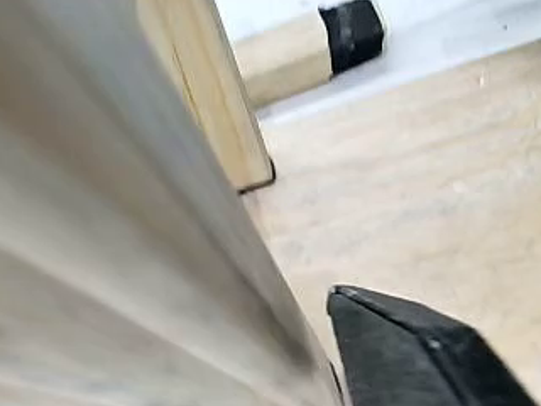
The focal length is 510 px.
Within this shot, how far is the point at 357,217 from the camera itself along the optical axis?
188 mm

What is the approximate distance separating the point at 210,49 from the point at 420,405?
0.136m

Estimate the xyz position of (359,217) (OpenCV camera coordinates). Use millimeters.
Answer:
(30, 6, 188)

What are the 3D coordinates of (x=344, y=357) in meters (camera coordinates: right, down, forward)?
(0.012, 0.026, 0.087)

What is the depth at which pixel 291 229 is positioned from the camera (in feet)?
0.630

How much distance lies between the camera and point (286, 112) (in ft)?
0.907

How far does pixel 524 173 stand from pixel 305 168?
0.072 metres

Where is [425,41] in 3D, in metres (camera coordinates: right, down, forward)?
(0.079, -0.083, 0.303)

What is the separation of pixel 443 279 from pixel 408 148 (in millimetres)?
58

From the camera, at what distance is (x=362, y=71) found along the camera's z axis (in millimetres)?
293

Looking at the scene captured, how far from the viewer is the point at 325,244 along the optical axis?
184 millimetres

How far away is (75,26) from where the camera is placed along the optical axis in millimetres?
43

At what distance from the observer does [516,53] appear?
0.224 m

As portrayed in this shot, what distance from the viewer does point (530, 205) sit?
0.177m

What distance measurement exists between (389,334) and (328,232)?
0.112 meters

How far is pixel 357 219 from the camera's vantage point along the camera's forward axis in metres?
0.188
